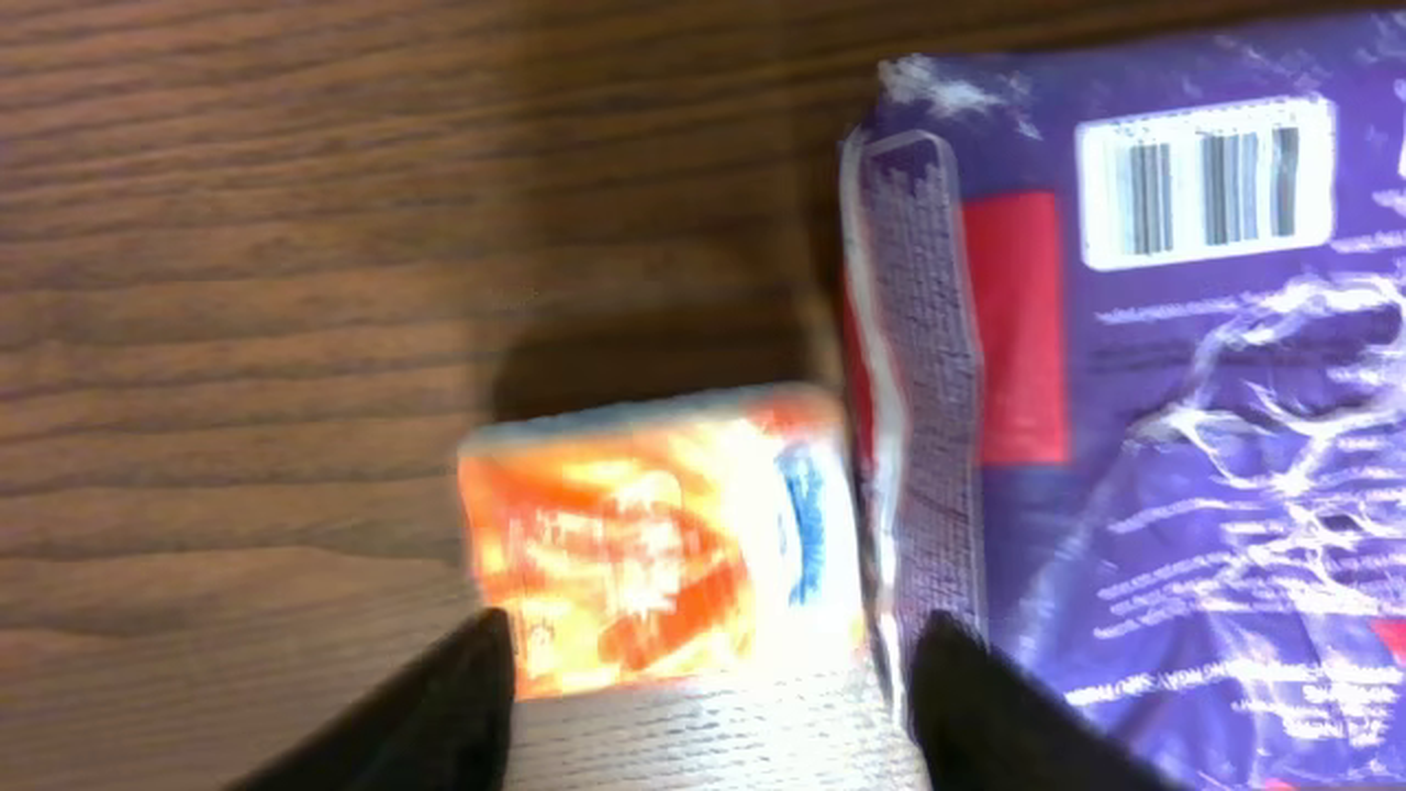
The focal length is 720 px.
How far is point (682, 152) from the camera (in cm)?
14.6
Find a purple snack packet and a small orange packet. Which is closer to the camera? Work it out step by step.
Purple snack packet: at (1125, 205), depth ≈ 9.1 cm
Small orange packet: at (662, 541), depth ≈ 12.9 cm
Depths: 9.1 < 12.9
Answer: purple snack packet
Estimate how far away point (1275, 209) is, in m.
0.090
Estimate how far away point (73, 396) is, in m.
0.156
